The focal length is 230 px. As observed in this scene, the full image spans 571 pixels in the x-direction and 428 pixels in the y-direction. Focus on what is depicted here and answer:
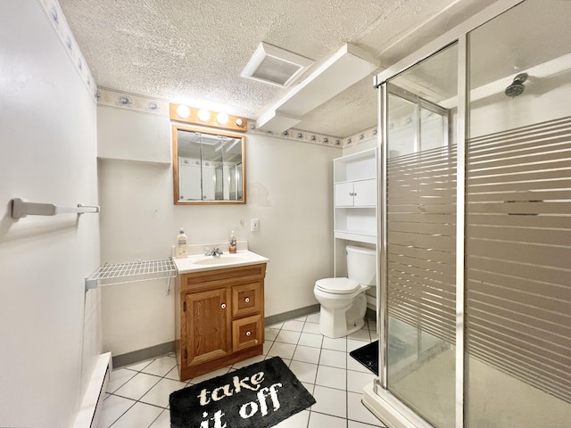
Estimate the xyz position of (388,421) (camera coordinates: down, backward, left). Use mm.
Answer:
(1180, -1307, -586)

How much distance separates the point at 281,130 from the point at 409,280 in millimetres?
1767

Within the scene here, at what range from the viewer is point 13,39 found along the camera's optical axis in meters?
0.72

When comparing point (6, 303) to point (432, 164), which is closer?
point (6, 303)

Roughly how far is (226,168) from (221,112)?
1.65ft

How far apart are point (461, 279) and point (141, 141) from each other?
223 cm

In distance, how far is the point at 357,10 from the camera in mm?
1056

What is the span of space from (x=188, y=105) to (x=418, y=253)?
2.09 meters

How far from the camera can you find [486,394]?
1092 millimetres

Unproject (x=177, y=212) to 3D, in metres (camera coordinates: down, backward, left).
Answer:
(-0.01, -2.01, 0.94)

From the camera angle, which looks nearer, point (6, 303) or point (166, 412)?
point (6, 303)

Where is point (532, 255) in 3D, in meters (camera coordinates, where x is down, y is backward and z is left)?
(0.16, -0.86, -0.93)

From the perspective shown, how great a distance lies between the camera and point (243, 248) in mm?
2273

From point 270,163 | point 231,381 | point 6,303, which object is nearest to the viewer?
point 6,303

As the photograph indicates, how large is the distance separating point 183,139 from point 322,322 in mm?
2146

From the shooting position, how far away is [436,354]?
1.40m

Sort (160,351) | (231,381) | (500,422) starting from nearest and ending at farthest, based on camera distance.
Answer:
1. (500,422)
2. (231,381)
3. (160,351)

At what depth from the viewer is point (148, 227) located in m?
1.90

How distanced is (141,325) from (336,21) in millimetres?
2457

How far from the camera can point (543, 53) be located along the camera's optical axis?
40.8 inches

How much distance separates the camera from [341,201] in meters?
2.61

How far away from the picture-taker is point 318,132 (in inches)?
105
